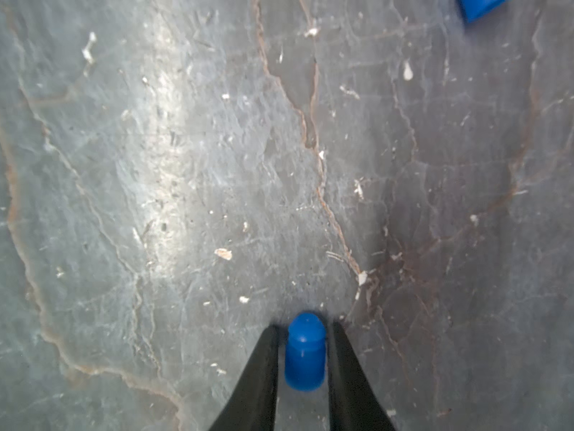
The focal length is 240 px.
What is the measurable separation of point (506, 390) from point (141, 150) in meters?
0.181

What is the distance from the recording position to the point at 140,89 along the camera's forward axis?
81 millimetres

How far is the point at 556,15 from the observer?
2.99 inches

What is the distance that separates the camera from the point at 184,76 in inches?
3.14

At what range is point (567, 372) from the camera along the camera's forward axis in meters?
0.107

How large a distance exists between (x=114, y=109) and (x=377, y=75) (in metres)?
0.089

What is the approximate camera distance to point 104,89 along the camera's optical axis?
0.081m

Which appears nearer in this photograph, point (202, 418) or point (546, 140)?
point (546, 140)

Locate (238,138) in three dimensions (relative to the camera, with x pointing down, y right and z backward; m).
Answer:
(-0.025, -0.017, -0.084)

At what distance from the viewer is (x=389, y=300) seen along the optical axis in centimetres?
9.8

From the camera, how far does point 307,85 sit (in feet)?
0.264

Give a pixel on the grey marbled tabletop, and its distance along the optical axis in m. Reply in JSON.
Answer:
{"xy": [146, 167], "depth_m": 0.086}

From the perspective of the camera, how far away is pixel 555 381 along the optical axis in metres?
0.108

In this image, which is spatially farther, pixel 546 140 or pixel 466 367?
pixel 466 367

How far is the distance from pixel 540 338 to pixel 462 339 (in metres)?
0.037

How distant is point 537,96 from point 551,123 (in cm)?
1.1

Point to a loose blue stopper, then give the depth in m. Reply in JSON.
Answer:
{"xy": [305, 355], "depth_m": 0.089}

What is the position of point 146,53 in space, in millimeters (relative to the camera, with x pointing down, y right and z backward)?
(-48, -45, -78)

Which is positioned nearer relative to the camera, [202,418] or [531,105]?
[531,105]
